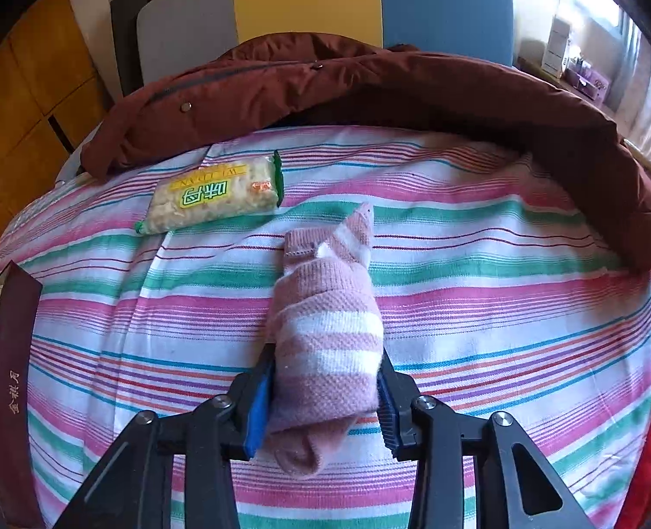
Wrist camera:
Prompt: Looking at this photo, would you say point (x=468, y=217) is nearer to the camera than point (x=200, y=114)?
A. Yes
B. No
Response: A

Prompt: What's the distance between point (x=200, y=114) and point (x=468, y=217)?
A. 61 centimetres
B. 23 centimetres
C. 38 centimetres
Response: B

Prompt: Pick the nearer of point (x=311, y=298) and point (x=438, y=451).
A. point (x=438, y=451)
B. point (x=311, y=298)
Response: A

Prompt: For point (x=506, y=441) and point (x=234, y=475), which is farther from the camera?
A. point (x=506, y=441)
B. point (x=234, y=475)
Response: B

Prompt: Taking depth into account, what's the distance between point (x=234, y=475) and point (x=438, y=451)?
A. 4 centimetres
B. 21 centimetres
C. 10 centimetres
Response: C

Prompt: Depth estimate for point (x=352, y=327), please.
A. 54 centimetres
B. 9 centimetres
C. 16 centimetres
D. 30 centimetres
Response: B

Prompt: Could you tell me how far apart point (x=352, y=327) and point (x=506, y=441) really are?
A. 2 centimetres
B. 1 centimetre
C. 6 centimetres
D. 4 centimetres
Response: C

